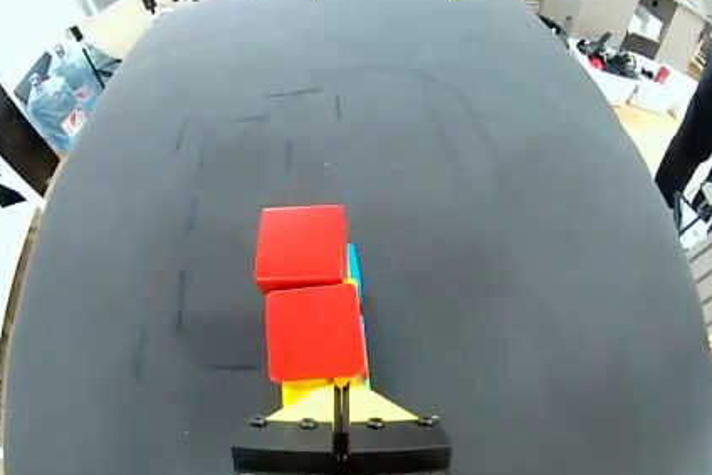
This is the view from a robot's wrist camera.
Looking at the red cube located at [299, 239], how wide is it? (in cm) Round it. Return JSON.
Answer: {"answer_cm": 3}
